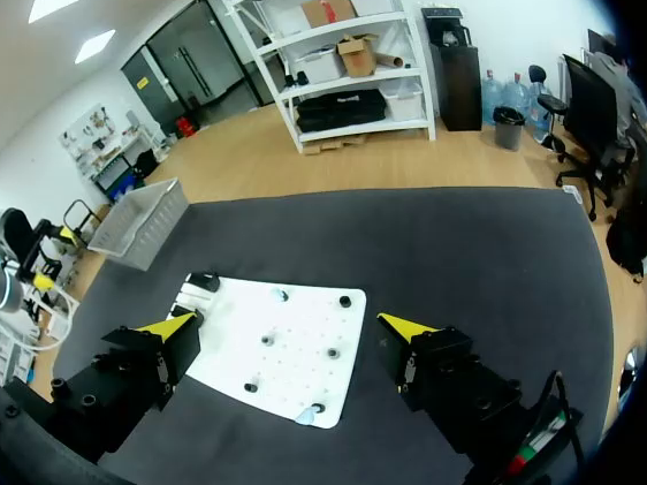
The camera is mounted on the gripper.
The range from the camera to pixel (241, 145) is 100.3 in.
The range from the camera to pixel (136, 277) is 17.2 in.
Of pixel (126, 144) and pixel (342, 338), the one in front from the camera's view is pixel (342, 338).
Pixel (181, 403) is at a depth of 9.2 in.
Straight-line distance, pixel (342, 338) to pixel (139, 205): 29.7 in.
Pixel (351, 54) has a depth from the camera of 47.1 in.
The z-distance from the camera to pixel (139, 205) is 24.6 in.
